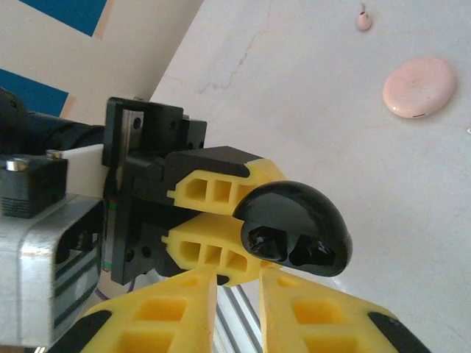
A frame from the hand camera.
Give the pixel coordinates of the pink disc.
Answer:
419,87
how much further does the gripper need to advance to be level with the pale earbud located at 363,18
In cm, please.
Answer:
24.9
